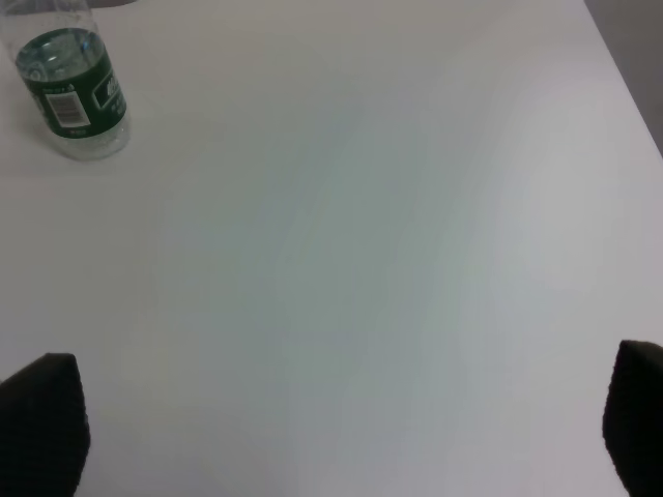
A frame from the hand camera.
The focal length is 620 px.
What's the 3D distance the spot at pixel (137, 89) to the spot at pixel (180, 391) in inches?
10.6 inches
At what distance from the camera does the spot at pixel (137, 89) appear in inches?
19.7 inches
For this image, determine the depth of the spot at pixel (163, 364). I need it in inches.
13.7 inches
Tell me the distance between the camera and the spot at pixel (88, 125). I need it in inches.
16.7 inches
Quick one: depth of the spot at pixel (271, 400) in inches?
13.1 inches
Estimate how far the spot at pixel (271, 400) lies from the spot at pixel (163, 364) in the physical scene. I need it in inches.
2.6 inches
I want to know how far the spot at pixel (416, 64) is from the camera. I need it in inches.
20.0 inches
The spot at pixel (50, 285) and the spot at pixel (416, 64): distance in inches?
12.6 inches
